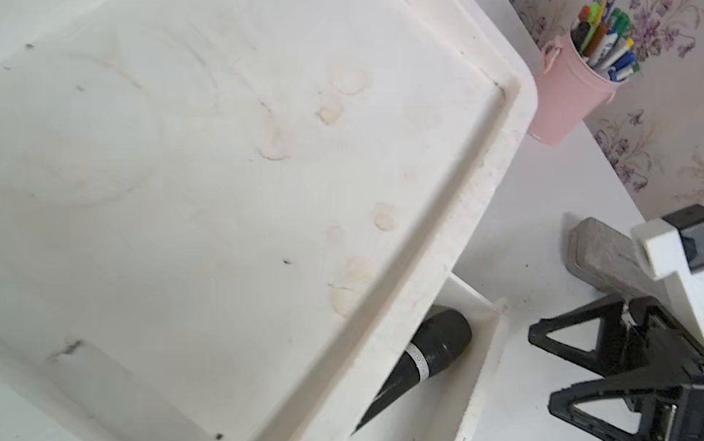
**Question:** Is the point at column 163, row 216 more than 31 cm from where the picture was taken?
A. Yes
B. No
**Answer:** B.

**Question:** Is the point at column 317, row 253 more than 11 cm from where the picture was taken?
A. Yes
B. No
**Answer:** A.

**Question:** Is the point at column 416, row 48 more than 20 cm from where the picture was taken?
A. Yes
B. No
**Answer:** A.

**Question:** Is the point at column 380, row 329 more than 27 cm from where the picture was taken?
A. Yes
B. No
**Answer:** B.

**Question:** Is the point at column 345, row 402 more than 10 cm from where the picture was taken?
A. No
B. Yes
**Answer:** B.

